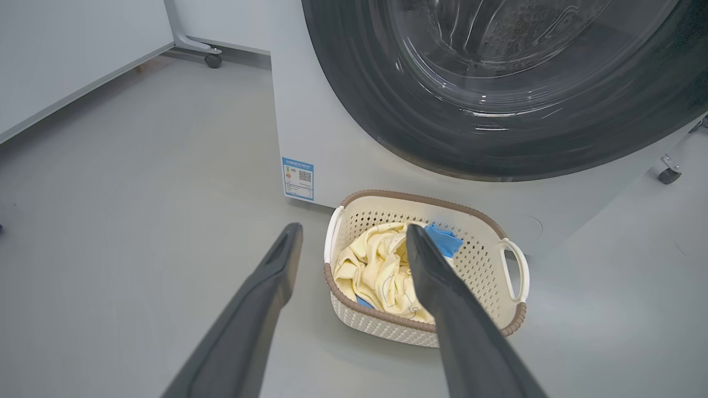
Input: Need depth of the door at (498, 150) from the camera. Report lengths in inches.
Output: ~14.5 inches
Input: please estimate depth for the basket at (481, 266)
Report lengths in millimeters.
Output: ~465 millimeters
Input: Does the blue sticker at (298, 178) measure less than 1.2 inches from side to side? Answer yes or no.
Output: No
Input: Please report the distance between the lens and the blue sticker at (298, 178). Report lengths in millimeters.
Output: ~547 millimeters
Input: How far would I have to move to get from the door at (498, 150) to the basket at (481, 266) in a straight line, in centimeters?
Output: ~21.1 centimeters
